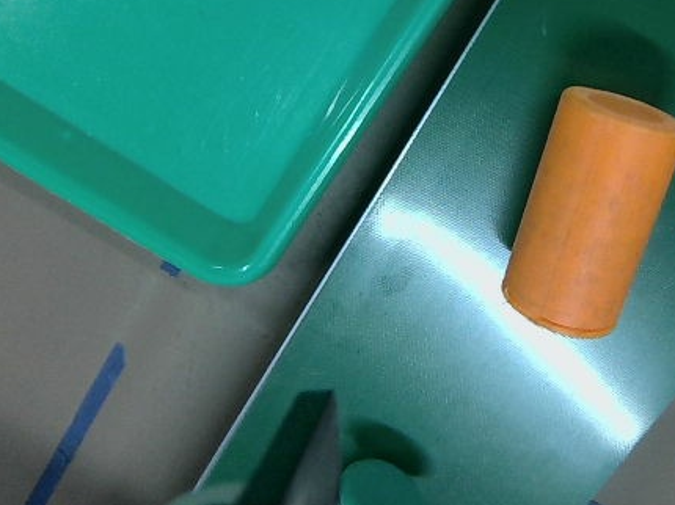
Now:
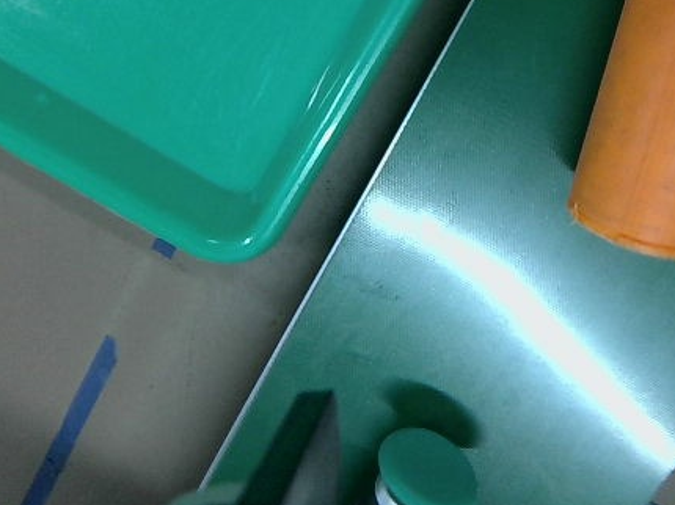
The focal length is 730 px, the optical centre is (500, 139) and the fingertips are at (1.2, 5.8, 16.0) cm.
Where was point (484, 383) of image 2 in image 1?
[433, 422]
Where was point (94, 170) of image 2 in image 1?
[112, 201]
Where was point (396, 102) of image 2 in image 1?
[380, 153]
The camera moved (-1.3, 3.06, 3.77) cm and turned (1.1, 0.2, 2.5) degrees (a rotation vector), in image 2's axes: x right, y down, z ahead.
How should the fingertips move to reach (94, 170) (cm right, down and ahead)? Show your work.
In image 1: (112, 201)
Lens distortion: small
Without the rotation = (112, 201) rotated by (-1.1, -0.2, -2.5) degrees = (111, 232)
Parallax in y = 232 − 170 = 62 px
Pixels from centre = 232 − 139 = 93 px
Depth = (focal length × move down − pixels from centre × move ahead) / parallax = (730 × 3.06 − 93 × 3.77) / 62 = (2233.8 − 350.61) / 62 = 1883.19 / 62 = 30.4 cm
Right of the camera = (x − centre x) × depth / focal length = (94 − 500) × 30.4 / 730 = -16.9 cm
Down from the camera = (y − centre y) × depth / focal length = (170 − 139) × 30.4 / 730 = 1.3 cm
Offset = (right, down, depth) − fingertips = (-16.9, 1.3, 30.4) − (1.2, 5.8, 16.0) = (-18.1, -4.5, 14.4) cm
Is that point where the fingertips would close? no
